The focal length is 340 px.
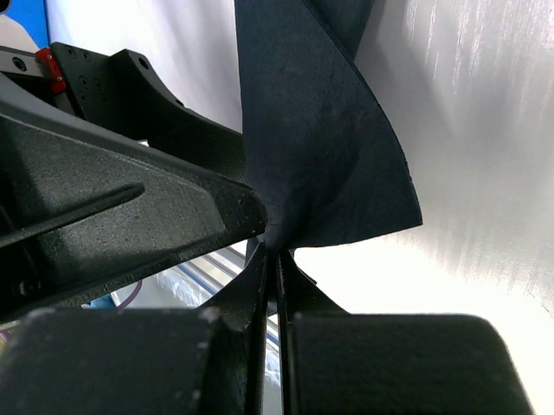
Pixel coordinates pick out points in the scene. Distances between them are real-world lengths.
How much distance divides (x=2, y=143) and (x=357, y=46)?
12.0 centimetres

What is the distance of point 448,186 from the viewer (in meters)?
0.13

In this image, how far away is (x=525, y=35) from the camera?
96mm

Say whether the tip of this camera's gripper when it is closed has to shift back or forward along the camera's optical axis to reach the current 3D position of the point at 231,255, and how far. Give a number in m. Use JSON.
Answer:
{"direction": "forward", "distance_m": 0.140}

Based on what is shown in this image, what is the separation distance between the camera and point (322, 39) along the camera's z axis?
0.335ft

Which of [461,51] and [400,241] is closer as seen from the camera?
[461,51]

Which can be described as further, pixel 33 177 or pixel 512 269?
pixel 512 269

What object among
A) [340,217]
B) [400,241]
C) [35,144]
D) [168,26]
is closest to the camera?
[35,144]

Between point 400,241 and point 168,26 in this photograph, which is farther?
point 168,26

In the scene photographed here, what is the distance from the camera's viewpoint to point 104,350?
3.1 cm

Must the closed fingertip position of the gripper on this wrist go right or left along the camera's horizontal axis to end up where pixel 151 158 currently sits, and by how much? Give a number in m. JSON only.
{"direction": "left", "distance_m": 0.031}

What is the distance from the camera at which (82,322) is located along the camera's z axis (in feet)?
0.11

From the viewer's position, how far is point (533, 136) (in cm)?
10.4

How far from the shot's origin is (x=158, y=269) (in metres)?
0.10

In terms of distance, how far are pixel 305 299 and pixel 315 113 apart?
0.06m

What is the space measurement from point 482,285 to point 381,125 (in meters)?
0.09

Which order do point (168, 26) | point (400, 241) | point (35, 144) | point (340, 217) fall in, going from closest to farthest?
point (35, 144) < point (340, 217) < point (400, 241) < point (168, 26)

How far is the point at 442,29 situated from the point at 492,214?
67 mm

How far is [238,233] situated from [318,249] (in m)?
0.12

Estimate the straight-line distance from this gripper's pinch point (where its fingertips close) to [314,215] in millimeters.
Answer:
40

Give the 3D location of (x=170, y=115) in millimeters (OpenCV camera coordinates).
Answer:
(-59, -51, 187)

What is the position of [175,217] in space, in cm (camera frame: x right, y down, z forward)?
(-2.8, 0.3, 9.3)

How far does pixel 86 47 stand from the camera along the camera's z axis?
1.069 feet

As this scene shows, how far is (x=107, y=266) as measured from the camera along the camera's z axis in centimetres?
9.9

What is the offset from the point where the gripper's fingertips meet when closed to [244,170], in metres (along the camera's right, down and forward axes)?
(-0.016, -0.038, 0.038)

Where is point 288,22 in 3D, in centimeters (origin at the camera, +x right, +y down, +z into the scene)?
(0.3, -5.7, 10.4)

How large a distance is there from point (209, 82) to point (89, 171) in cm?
13.7
